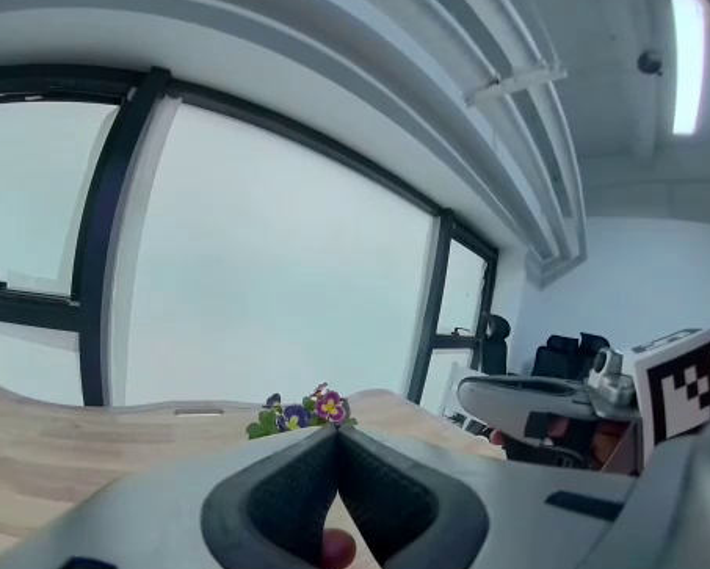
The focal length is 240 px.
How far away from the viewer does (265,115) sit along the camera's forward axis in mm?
814

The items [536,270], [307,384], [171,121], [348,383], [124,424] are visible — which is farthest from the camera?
[536,270]

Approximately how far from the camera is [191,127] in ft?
2.295

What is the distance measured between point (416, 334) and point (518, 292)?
1.102 metres

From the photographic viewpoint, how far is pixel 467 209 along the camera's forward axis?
4.744ft

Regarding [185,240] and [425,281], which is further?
[425,281]

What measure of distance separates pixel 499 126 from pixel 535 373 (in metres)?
2.191

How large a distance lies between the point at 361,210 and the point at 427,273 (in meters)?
0.615

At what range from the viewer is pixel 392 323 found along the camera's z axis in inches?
53.99

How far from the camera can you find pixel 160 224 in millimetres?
672

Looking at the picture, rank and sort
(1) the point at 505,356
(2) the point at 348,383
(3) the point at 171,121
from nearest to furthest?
1. (3) the point at 171,121
2. (2) the point at 348,383
3. (1) the point at 505,356

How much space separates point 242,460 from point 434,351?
1.690 meters

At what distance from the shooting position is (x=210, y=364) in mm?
789

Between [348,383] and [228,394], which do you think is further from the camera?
[348,383]

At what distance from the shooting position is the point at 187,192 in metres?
0.720

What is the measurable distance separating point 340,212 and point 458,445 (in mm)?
1033

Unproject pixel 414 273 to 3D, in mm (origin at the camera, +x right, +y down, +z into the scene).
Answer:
(369, -71, 1459)

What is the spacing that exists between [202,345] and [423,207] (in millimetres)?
1395

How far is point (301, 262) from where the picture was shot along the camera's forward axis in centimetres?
100.9

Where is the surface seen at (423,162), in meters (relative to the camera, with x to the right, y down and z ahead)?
(0.330, -0.579, 1.062)

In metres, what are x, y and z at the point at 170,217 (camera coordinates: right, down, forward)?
(-0.649, -0.260, 0.690)

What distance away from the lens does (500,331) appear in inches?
52.27

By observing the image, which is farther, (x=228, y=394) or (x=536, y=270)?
(x=536, y=270)
